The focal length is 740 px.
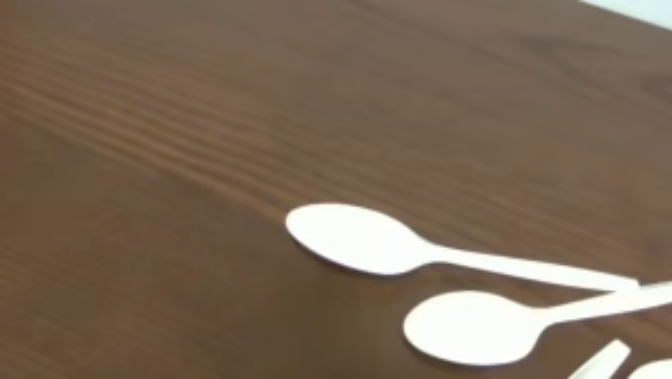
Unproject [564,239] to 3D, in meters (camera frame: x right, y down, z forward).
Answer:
(0.113, 0.025, 0.358)

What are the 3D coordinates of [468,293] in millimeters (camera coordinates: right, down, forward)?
(56, 44, 308)

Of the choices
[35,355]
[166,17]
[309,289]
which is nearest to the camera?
[35,355]

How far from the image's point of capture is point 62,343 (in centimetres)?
27.5

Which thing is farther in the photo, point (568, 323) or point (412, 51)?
point (412, 51)

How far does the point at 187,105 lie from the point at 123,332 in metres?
0.151

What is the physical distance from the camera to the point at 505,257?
33.8 centimetres

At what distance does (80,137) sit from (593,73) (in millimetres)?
327

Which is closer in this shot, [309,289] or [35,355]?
[35,355]

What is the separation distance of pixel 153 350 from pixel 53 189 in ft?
0.330

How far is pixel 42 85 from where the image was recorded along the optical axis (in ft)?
1.288

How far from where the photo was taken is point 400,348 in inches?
11.56

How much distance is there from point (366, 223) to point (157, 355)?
10.7 cm

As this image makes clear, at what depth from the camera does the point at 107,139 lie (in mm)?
367

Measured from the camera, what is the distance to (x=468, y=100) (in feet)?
1.451

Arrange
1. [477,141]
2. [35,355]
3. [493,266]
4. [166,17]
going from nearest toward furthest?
[35,355], [493,266], [477,141], [166,17]

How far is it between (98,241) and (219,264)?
0.051m

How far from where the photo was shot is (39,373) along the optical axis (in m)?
0.265

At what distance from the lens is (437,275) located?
12.82 inches

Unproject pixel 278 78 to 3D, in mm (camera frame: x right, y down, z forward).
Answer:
(-32, -64, 429)

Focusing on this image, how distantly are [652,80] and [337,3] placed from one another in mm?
225

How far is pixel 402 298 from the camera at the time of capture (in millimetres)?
314
